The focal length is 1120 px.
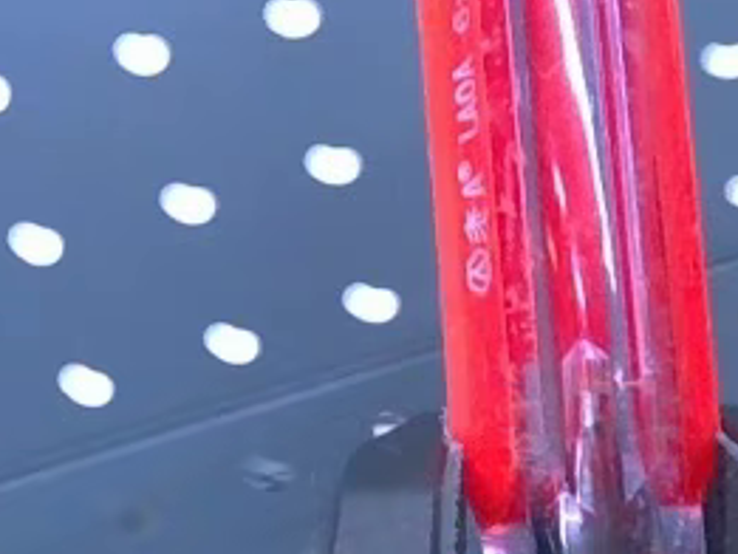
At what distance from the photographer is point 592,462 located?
0.295ft

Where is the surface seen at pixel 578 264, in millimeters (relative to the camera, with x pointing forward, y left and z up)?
(91, -17, 1)

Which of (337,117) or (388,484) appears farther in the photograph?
(337,117)

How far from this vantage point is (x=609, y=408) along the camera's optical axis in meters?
0.090

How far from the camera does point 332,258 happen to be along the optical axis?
0.169 meters

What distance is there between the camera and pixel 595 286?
90 mm

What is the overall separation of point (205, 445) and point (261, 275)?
0.027 m

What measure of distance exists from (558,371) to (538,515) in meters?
0.012

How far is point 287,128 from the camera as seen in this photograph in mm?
168

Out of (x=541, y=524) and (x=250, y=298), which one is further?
(x=250, y=298)

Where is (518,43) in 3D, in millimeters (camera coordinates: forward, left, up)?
(92, -12, 19)

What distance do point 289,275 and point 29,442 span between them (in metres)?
0.046

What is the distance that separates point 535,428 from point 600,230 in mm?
17

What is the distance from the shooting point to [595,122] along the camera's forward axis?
0.299ft

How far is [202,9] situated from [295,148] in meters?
0.024

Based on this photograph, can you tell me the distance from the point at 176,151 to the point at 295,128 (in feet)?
0.057

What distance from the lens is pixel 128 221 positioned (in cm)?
16.8

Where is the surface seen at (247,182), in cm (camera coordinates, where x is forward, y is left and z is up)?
(16.8, 1.7, 1.4)

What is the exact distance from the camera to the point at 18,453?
17.0 centimetres

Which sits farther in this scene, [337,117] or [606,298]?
[337,117]

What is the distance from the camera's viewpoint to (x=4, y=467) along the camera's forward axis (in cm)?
17.0
